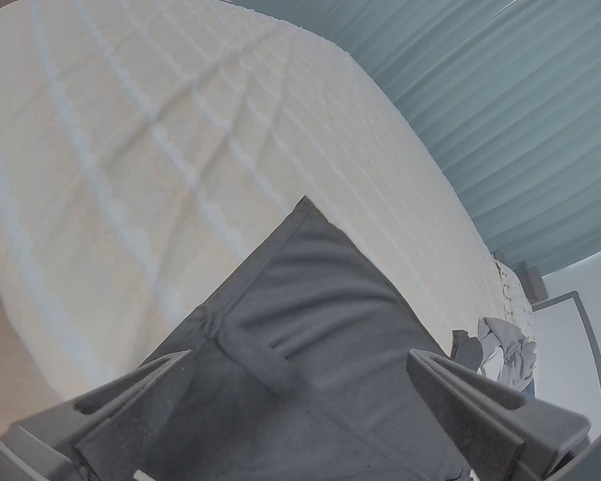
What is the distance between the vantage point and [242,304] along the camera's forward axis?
7.15 inches

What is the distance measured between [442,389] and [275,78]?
492mm

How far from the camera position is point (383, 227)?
388mm

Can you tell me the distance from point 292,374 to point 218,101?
32.3cm

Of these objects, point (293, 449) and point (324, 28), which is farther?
point (324, 28)

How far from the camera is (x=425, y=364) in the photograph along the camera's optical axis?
0.08 metres

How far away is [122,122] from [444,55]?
162.4cm

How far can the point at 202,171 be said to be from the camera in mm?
213

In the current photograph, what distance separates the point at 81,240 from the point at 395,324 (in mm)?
352

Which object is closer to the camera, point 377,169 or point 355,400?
point 355,400

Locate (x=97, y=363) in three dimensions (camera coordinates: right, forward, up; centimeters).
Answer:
(-13.0, 10.8, -7.9)

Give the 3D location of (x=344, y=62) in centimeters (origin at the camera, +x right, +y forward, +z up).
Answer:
(18.8, 83.7, 76.1)

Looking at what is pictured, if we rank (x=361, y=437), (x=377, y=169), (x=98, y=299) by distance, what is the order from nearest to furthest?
1. (x=98, y=299)
2. (x=361, y=437)
3. (x=377, y=169)

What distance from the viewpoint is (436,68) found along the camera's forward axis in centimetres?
106.6

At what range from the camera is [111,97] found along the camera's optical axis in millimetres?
174

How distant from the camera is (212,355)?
0.15 metres

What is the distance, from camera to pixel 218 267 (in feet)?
0.62

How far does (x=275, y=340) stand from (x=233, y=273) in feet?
0.22

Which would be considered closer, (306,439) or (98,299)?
(98,299)

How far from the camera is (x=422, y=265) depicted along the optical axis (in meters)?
0.43

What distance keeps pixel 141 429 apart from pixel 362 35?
1.82 metres

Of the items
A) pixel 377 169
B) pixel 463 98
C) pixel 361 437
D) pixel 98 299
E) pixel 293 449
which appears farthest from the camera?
pixel 463 98

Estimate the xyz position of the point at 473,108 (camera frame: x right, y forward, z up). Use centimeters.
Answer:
(102.8, 107.3, 78.4)
